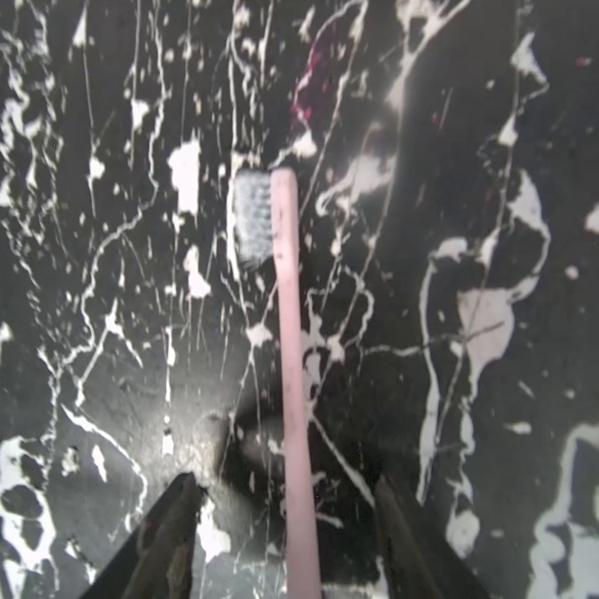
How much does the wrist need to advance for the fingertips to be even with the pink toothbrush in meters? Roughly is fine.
0.03 m
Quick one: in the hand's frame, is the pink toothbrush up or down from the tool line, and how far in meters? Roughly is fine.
0.07 m up
